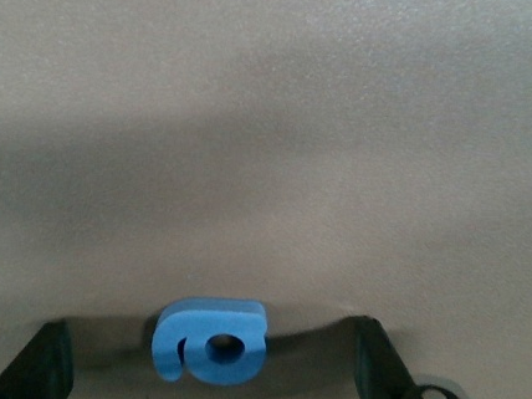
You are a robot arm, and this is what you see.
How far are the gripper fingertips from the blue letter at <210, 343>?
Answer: 2.1 cm
